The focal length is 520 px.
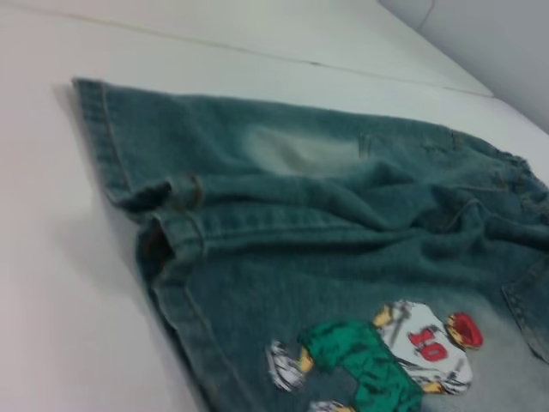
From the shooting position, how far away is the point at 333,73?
623 millimetres

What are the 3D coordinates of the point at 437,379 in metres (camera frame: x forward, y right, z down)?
(0.285, 0.091, 0.093)

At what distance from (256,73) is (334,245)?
0.256m

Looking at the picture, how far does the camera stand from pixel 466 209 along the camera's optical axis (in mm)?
388

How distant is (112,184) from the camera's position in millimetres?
294

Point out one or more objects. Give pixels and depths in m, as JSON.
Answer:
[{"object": "hems", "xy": [163, 219], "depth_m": 0.247}]

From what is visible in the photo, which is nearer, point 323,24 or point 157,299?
point 157,299

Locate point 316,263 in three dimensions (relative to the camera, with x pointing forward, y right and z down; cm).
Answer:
(31.1, 2.8, 3.3)

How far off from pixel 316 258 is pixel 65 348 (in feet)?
0.504

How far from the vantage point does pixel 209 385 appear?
0.730 feet

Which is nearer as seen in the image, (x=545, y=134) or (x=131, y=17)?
(x=131, y=17)

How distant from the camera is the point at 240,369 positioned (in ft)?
0.764

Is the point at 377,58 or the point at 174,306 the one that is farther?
the point at 377,58

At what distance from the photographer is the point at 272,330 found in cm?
25.8

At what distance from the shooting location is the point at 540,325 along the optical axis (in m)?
0.372

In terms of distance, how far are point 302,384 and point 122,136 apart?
0.190 m

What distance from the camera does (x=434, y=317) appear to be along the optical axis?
0.325m

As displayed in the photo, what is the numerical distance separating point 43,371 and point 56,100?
0.641 ft
